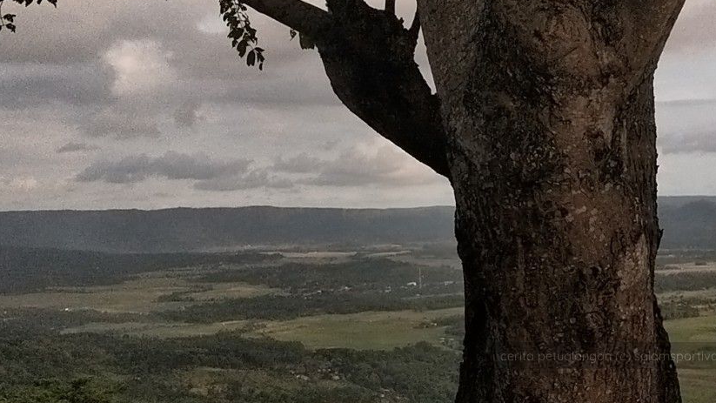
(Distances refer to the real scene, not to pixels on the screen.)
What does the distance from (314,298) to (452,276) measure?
308cm

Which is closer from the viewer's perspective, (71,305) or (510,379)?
(510,379)

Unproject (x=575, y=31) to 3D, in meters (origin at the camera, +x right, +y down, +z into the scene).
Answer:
(0.51, -0.40, 1.81)

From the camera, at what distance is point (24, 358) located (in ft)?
32.3

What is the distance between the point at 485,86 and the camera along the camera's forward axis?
6.23 ft

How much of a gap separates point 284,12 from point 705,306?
1173 cm

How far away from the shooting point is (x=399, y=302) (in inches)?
577

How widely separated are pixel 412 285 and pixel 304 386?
113 inches

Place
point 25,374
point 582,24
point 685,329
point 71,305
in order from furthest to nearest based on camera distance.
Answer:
1. point 71,305
2. point 685,329
3. point 25,374
4. point 582,24

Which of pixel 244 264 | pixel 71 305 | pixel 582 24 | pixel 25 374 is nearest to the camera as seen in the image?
pixel 582 24

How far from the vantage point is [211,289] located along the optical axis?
13.8m

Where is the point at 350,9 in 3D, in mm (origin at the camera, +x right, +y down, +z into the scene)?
(-23, -641, 2666)

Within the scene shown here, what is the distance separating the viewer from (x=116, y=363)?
11.2 meters

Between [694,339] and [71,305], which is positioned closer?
[694,339]

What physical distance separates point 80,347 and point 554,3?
10288 mm

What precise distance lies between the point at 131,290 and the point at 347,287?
379 cm

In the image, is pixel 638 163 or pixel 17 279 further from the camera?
pixel 17 279

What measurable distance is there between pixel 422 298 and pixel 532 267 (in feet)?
43.0

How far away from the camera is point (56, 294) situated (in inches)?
503

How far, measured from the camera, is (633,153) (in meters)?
2.08

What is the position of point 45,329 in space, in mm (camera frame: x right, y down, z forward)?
(-4131, 1702, 11281)

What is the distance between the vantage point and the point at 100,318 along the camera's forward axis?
12.4 m

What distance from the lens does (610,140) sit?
1858mm
